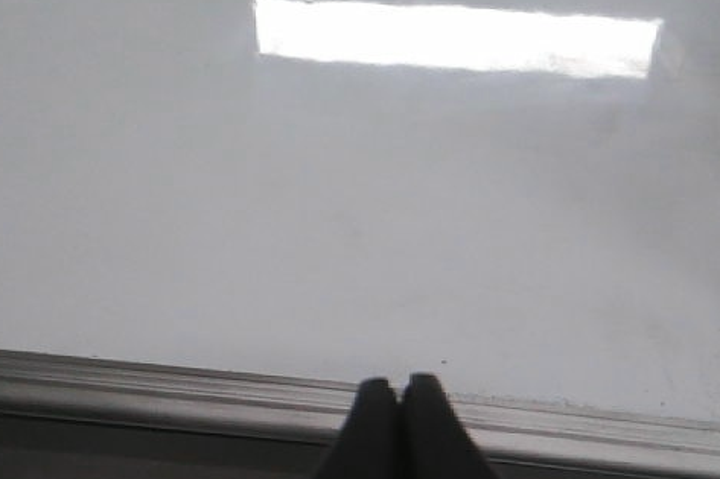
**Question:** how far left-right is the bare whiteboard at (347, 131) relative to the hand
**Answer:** Left: 1.8 cm

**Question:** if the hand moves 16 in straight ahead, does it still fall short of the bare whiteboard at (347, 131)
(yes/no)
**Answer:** No

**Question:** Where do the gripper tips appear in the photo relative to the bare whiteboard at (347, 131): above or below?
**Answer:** Below

